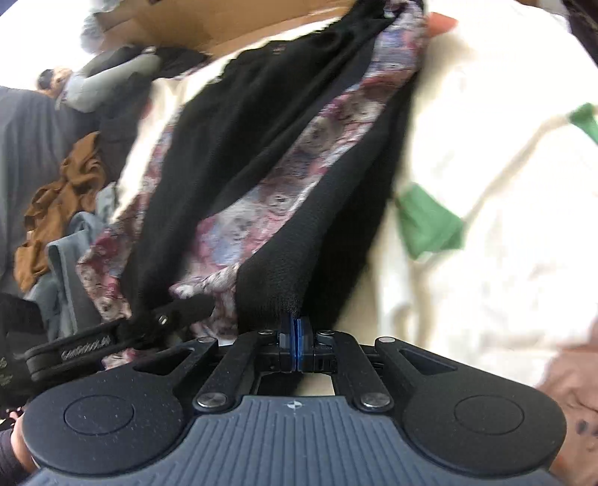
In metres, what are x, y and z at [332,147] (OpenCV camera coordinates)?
(0.032, -0.091, 0.227)

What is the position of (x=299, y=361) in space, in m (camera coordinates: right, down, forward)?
(0.002, 0.039, 0.096)

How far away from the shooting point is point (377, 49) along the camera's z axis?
0.711 feet

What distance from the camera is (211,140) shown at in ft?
1.143

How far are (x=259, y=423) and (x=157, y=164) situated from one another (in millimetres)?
434

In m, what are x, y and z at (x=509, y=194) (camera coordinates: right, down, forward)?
(0.165, -0.045, 0.164)

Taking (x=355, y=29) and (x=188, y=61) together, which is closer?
(x=355, y=29)

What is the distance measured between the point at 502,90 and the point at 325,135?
7.55 inches

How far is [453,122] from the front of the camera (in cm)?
20.1

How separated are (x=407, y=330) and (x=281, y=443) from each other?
146 millimetres

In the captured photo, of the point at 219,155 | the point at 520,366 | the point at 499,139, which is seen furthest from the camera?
the point at 219,155

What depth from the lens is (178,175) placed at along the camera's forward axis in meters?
0.351

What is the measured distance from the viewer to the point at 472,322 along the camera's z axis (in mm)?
158

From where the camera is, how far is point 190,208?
255mm

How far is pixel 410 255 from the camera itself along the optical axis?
19.0 cm

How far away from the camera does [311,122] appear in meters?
0.226

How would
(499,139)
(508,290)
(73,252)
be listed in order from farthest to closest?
(73,252), (499,139), (508,290)

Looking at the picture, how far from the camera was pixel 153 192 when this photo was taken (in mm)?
378

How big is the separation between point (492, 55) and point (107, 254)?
0.565 meters

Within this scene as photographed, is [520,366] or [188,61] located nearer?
[520,366]

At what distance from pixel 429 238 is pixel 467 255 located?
0.104 ft

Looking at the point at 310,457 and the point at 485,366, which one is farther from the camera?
the point at 485,366

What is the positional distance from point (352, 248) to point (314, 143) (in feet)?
0.320
